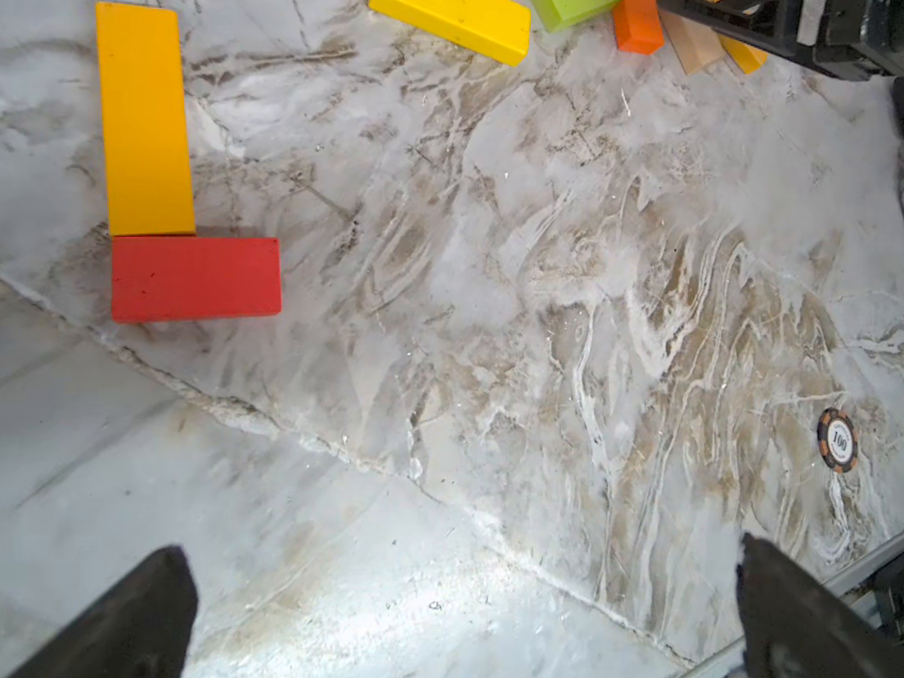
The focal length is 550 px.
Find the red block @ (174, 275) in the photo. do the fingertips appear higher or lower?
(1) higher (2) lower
(2) lower

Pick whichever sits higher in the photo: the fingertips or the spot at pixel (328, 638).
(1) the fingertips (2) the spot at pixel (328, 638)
(1) the fingertips

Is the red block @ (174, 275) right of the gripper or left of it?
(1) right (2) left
(2) left

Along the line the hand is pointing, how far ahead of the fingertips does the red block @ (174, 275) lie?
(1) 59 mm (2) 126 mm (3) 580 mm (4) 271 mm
(2) 126 mm

